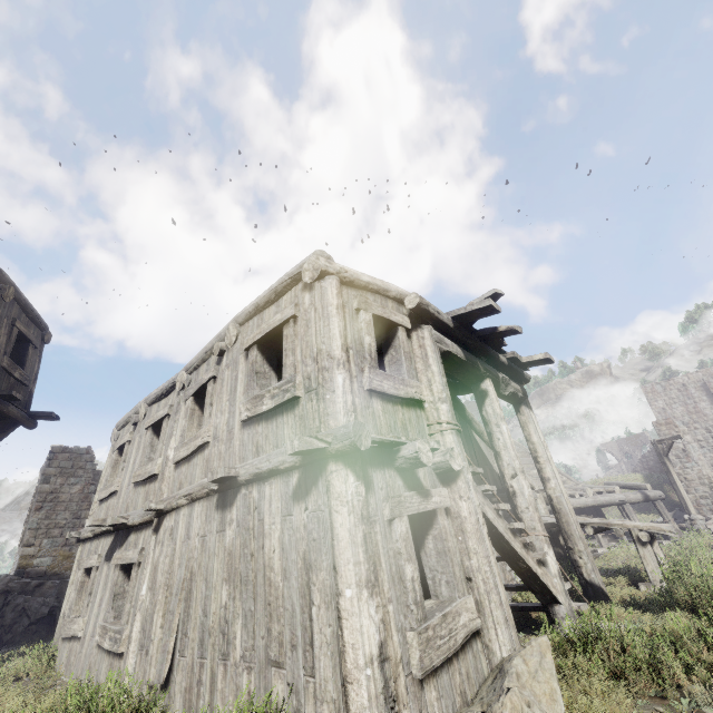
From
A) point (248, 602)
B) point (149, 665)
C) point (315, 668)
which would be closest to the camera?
point (315, 668)

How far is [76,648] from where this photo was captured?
7.04m

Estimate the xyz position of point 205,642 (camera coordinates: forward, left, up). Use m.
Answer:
(4.26, 1.80, -3.42)

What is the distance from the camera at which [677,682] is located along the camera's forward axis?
3826mm

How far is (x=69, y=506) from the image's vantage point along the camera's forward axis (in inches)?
731

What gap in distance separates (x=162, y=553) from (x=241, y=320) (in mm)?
3963

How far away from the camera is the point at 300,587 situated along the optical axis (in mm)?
3539

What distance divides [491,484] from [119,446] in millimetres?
10466

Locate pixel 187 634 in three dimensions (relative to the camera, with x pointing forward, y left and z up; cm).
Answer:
(455, 215, -355)

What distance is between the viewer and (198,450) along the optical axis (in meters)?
6.07

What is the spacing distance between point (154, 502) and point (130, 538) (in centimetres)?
190

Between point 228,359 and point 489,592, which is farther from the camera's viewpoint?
point 228,359

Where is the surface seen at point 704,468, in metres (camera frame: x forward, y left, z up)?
(23.73, -23.18, -7.45)

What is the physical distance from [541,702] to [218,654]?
3327 mm

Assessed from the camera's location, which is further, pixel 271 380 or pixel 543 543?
pixel 543 543

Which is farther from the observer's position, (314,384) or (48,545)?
(48,545)

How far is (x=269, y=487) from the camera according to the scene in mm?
4270

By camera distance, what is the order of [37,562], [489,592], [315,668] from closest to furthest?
[315,668] < [489,592] < [37,562]

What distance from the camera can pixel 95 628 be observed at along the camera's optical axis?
22.1ft

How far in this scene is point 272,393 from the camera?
4.79 m

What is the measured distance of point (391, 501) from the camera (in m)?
3.85

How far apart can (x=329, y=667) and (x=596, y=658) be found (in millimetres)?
3275

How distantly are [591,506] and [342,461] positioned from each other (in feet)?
64.6
